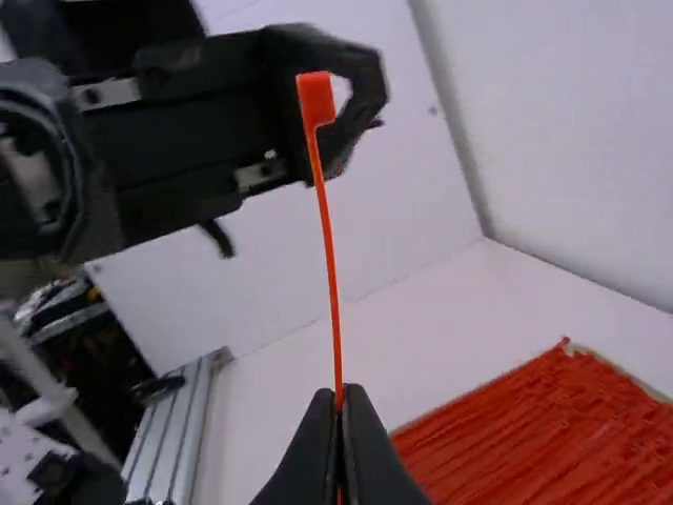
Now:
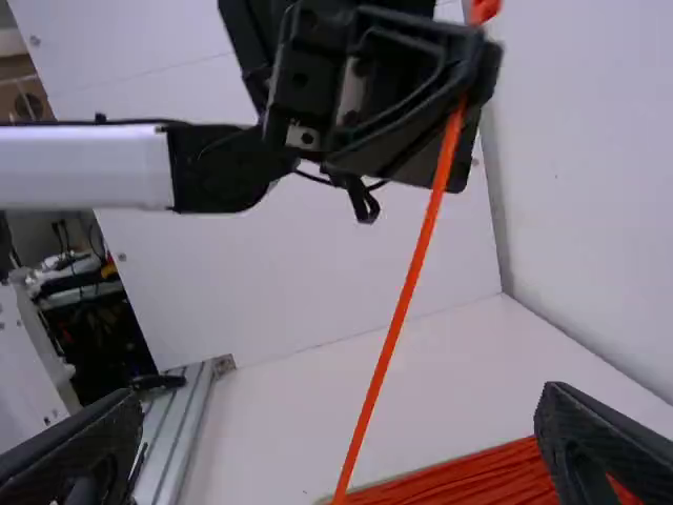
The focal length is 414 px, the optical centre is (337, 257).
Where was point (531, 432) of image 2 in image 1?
[527, 359]
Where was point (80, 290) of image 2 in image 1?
[71, 317]
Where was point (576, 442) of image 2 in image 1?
on the gripper
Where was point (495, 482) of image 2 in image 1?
[498, 412]
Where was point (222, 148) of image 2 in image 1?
moved
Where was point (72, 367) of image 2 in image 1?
[73, 390]
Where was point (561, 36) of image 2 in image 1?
out of view
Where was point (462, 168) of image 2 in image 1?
moved
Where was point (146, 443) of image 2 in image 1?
[155, 445]
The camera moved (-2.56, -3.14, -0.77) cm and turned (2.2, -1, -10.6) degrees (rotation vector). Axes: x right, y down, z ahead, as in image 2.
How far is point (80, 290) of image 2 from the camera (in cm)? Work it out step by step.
In image 1: (71, 317)
Lens distortion: small
Without the rotation = (71, 317) rotated by (-2.2, 1, 10.6) degrees = (72, 283)
Parallax in x = 72 - 80 = -8 px, too small to triangulate
Depth by eye ≈ 161.1 cm
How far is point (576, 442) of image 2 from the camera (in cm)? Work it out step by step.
In image 1: it moves with the camera, so can't triangulate
Depth by eye ≈ 7.9 cm
